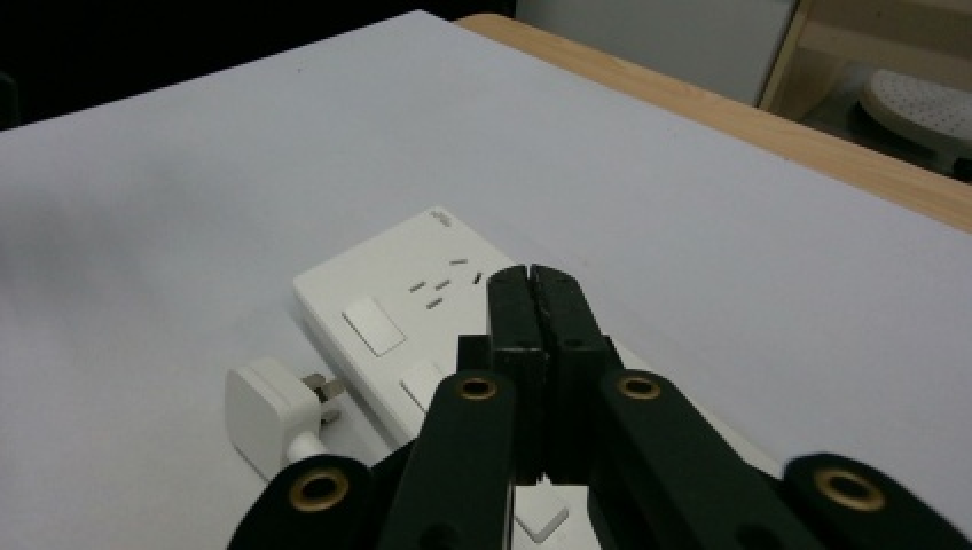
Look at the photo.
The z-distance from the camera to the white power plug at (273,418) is 16.5 cm.
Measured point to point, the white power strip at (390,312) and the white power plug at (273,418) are 6.2 cm apart.
